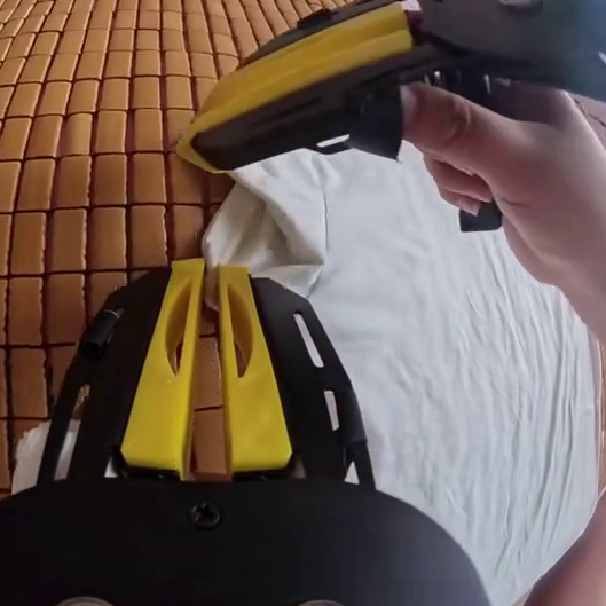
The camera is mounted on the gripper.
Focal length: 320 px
the spot at pixel (170, 75) vs the spot at pixel (87, 212) nearer = the spot at pixel (87, 212)
depth of the spot at pixel (360, 278) = 22.0 cm
the spot at pixel (369, 409) depth from viewpoint = 20.5 cm
range the spot at pixel (430, 337) to the spot at pixel (60, 193) = 26.7 cm
distance between the spot at pixel (87, 212) and the spot at pixel (151, 88) = 11.2 cm
